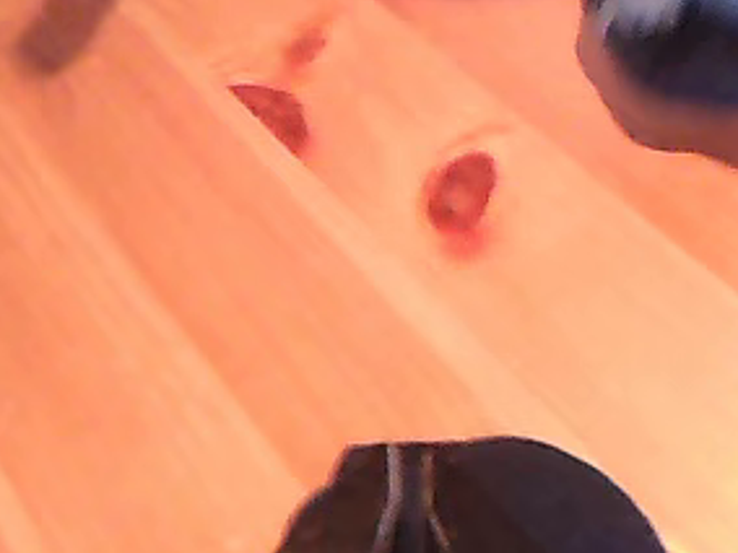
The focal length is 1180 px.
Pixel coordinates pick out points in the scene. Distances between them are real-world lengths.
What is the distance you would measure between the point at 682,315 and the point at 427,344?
0.05 m

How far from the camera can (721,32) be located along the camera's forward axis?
0.23m

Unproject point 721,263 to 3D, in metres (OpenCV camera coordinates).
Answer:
(0.074, -0.003, 0.246)

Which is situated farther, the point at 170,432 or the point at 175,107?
the point at 175,107

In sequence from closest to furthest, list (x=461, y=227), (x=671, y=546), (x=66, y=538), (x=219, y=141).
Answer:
(x=671, y=546), (x=66, y=538), (x=461, y=227), (x=219, y=141)

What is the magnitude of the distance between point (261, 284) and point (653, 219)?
88 mm

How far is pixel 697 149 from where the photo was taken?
10.42 inches

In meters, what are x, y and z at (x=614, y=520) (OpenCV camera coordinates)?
(0.045, 0.045, 0.217)

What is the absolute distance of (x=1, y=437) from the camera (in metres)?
0.25

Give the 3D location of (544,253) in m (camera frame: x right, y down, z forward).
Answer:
(0.038, -0.005, 0.256)

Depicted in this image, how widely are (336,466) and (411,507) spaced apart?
0.12 meters

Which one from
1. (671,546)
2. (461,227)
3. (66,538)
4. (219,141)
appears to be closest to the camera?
(671,546)

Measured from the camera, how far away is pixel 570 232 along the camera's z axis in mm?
258

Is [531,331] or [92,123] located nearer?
[531,331]

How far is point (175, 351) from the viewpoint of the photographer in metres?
0.26

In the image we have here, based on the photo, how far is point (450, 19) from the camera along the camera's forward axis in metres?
0.30

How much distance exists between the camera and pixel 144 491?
0.789 feet

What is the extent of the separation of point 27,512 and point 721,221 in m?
0.16

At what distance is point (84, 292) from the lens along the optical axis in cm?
27.3

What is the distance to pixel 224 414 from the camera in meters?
0.25

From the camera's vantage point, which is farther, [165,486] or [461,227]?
[461,227]

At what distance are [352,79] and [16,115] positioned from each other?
0.296 feet
